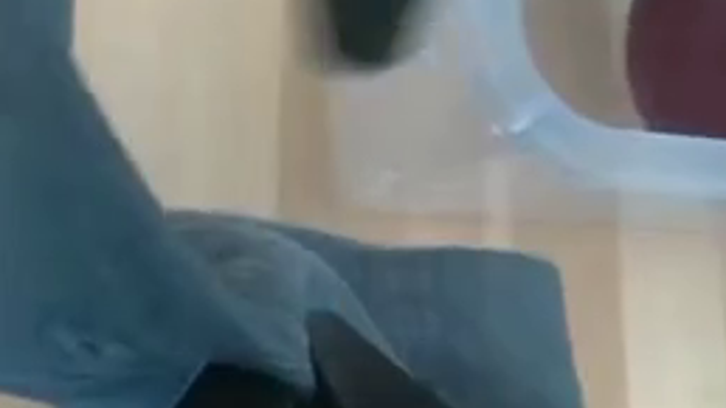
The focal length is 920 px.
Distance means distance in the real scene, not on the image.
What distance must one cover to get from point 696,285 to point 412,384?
325 millimetres

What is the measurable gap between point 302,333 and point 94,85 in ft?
0.78

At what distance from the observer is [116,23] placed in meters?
0.32

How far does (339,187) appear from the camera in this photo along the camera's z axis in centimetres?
34.0

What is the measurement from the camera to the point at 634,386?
1.205 feet

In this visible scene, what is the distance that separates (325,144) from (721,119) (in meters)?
0.14

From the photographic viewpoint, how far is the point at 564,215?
14.62 inches

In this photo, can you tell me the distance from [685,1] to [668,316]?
0.12 metres

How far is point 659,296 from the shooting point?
1.246ft

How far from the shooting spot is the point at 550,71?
1.254 feet

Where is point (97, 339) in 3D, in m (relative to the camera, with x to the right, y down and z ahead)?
(-0.031, 0.016, 0.105)

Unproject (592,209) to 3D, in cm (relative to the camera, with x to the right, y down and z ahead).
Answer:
(8.7, 0.2, 37.6)

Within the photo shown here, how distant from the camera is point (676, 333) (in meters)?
0.38

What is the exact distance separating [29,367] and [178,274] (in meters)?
0.03

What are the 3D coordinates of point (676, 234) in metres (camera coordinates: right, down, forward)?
(0.122, 0.012, 0.389)

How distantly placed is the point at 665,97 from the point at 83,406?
31.0cm

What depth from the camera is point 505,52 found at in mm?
201

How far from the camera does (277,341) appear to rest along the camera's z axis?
0.09 metres
